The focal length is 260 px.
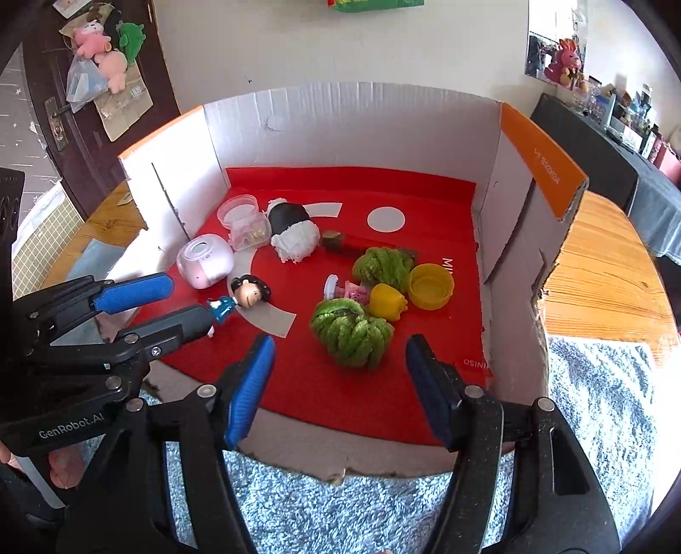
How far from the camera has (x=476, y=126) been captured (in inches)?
6.37

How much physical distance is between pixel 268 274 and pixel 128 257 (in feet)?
0.405

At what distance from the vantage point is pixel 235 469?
0.359ft

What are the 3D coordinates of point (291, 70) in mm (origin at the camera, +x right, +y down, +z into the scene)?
(-207, -900, 908)

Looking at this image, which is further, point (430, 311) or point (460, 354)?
point (430, 311)

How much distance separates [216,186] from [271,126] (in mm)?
93

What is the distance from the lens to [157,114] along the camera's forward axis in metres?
0.992

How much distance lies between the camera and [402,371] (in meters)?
0.135

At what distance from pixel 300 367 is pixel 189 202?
0.193 metres

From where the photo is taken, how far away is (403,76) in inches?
32.94

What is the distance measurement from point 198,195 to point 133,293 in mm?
137

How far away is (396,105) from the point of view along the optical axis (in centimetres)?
17.6

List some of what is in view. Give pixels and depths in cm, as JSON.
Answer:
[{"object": "green yarn ball", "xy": [351, 333], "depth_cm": 12.7}, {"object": "yellow cup", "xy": [430, 286], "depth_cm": 16.1}]

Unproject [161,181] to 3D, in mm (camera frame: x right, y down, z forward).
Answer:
(-155, -79, 183)

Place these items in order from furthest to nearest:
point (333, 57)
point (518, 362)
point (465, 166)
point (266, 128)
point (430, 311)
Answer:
1. point (333, 57)
2. point (266, 128)
3. point (465, 166)
4. point (430, 311)
5. point (518, 362)

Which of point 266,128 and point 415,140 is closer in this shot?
point 415,140

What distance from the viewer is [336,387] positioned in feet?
0.439

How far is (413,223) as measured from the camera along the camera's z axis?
0.697ft
